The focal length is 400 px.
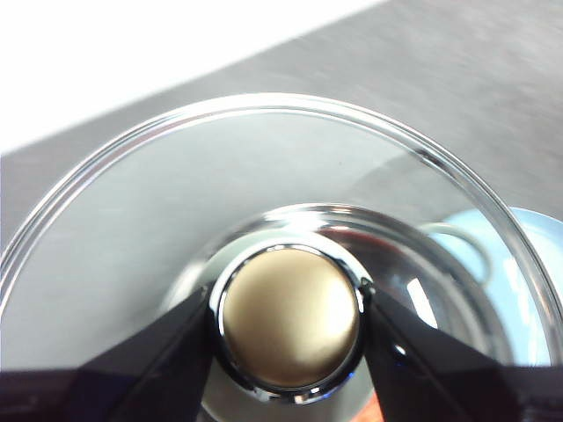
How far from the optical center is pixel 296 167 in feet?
1.829

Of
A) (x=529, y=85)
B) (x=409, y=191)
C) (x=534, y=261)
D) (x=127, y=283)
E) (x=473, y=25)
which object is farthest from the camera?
(x=473, y=25)

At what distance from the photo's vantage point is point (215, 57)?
70.3cm

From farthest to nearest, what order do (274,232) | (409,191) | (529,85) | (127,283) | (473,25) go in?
(473,25)
(529,85)
(409,191)
(127,283)
(274,232)

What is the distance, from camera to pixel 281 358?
98mm

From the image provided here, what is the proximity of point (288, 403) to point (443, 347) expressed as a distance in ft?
0.128

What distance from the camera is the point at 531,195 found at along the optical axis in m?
0.507

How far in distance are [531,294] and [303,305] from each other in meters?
0.100

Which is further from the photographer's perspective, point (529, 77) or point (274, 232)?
point (529, 77)

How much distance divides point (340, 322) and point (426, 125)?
552 mm

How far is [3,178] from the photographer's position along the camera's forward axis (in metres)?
0.596

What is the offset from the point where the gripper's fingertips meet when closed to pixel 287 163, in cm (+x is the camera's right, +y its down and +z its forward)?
(-0.1, -9.4, 43.0)

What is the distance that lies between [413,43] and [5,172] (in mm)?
708

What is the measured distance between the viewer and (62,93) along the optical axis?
601mm

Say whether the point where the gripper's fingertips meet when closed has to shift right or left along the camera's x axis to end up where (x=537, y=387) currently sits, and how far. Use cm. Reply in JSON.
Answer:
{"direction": "right", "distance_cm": 3.4}

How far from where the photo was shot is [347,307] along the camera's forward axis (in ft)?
0.340

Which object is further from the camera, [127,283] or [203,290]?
[127,283]

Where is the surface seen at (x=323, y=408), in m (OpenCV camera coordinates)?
(0.010, 0.054, 0.110)

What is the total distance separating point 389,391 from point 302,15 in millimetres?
764

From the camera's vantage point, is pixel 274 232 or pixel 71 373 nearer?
pixel 71 373

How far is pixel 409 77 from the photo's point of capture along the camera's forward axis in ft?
2.190

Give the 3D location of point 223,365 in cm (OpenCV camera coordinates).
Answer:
(-1.7, 4.0, 10.3)

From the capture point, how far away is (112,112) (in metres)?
0.667

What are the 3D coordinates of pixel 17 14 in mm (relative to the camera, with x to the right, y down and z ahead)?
(-344, -251, 504)

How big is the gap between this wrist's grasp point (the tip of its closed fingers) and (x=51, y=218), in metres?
0.089

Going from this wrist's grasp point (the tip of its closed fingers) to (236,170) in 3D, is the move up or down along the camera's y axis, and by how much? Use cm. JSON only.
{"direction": "up", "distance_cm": 8.3}

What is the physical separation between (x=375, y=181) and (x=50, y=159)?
48.7 cm
